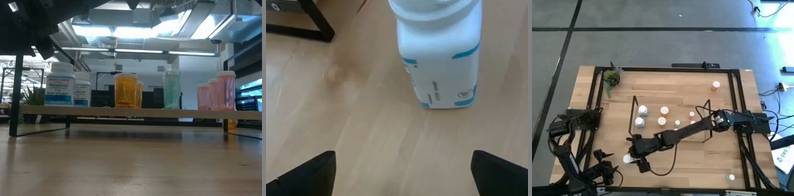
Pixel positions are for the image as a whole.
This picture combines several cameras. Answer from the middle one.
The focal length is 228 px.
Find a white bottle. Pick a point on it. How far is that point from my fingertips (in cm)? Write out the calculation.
Where the fingertips would meet: at (402, 163), depth: about 11.0 cm
White bottle: at (439, 51), depth: about 9.5 cm
Forward = object depth - fingertip depth = 9.5 - 11.0 = -1.5 cm
Right of the fingertips: about 1.4 cm
Down from the fingertips: about -4.9 cm
Distance = sqrt(forward^2 + right^2 + down^2) = sqrt((-1.5)^2 + 1.4^2 + (-4.9)^2) = 5.3 cm
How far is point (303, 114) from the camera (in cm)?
18.8
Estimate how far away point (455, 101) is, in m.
0.135
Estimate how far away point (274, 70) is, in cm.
22.1
